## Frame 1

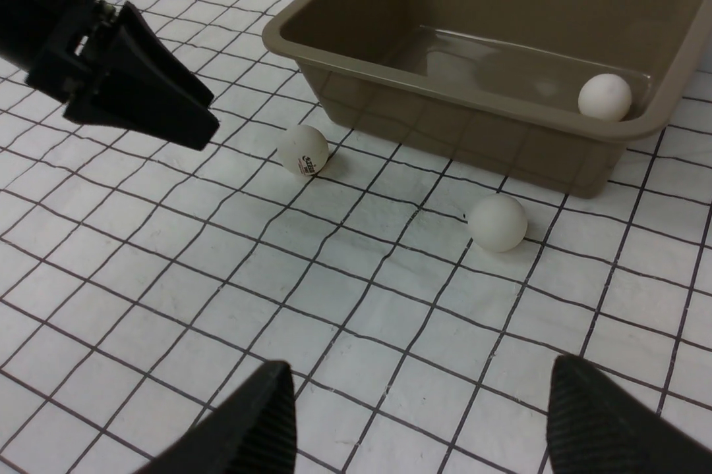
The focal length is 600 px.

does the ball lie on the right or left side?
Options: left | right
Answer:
right
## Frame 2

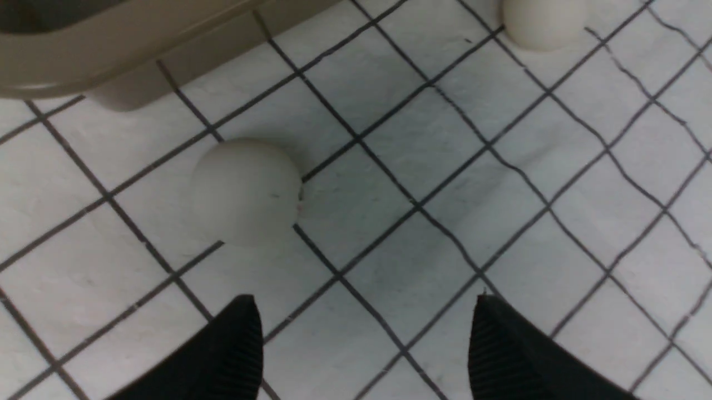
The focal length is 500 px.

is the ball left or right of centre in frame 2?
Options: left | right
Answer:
left
